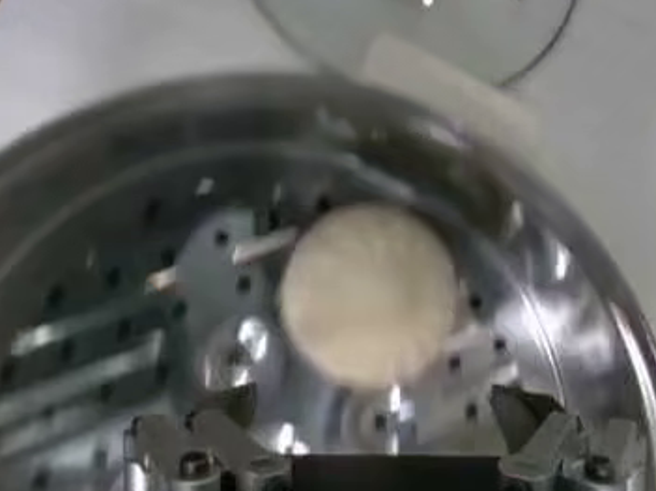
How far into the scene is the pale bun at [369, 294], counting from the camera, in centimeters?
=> 23.8 centimeters.
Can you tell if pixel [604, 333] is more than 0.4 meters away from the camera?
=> No.
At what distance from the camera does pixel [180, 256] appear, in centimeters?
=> 27.2 centimeters.
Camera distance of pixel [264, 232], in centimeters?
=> 27.8 centimeters.
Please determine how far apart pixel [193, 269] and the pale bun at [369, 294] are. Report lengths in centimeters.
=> 8.3 centimeters.
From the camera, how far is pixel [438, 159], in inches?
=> 9.4 inches.
